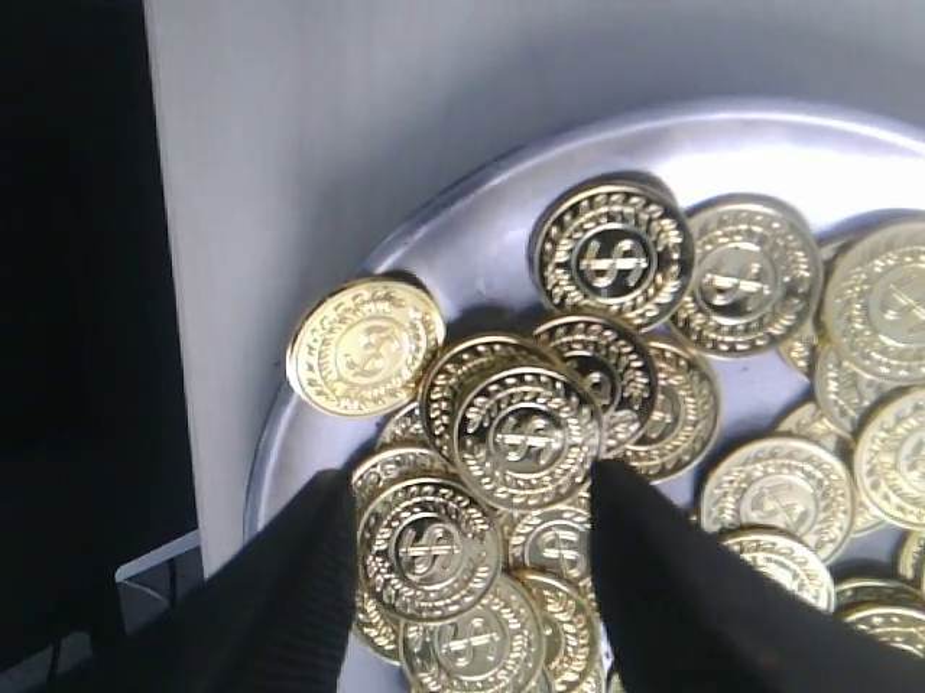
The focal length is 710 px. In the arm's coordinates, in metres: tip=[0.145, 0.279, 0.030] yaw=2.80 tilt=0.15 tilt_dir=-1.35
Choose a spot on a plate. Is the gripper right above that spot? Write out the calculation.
Plate: at (810, 129)
Going straight down, the gripper lands at: (468, 429)
Error right in the image: about 0.064 m
Error up in the image: about 0.065 m
Image right, in the arm's axes = (cos(yaw), sin(yaw)) = (cos(2.80), sin(2.80)) = (-0.942, 0.335)
Image up, in the arm's axes = (-sin(yaw), cos(yaw)) = (-0.335, -0.942)
Move = error right * image right + error up * image up = 0.064 * (-0.942, 0.335) + 0.065 * (-0.335, -0.942) = (-0.082, -0.040) m
Goal = tip + move = (0.145, 0.279) + (-0.082, -0.040) = (0.063, 0.239) m
Distance to move = sqrt((-0.082)^2 + (-0.040)^2) = 0.091 m
Lined up (within 0.02 m)? 0.091 >= 0.02, so no
